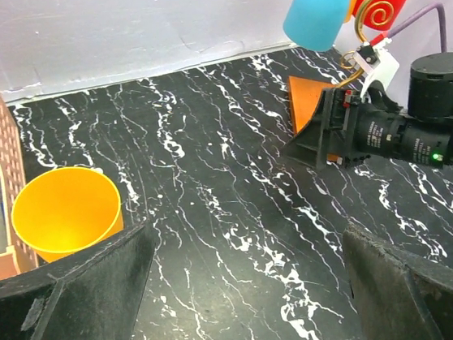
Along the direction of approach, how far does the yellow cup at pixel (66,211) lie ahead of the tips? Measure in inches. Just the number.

4.2

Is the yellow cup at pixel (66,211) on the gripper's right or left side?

left

